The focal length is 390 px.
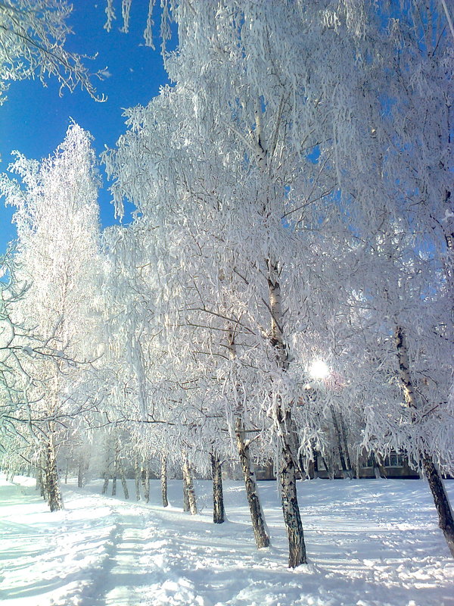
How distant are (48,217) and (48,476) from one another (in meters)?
9.72

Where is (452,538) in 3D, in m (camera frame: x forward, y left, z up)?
(6.36, -3.69, -3.87)

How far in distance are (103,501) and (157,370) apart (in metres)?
13.8

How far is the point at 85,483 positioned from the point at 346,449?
96.4 ft

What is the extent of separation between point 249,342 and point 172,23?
596 cm

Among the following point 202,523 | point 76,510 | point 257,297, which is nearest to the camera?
point 257,297

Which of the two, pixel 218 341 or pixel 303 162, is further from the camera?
pixel 218 341

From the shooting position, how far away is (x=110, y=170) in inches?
247

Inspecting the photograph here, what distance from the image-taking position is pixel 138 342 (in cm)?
576

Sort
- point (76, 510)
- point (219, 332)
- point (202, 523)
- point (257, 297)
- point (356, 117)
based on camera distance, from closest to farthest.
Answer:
point (356, 117) < point (257, 297) < point (219, 332) < point (202, 523) < point (76, 510)

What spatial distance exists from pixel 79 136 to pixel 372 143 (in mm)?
14935

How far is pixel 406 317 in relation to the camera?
5891 millimetres

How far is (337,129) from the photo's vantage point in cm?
542

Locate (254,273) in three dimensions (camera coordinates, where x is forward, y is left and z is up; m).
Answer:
(5.91, -0.42, 0.46)

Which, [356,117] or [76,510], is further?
[76,510]

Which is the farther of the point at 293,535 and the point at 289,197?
the point at 289,197

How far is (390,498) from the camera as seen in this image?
16.4m

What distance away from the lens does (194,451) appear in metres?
7.02

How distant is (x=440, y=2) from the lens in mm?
5797

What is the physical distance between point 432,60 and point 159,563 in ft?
30.3

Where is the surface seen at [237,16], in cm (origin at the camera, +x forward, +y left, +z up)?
(595, -17, 439)

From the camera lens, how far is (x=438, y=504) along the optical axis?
6535 mm

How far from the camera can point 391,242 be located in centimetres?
669
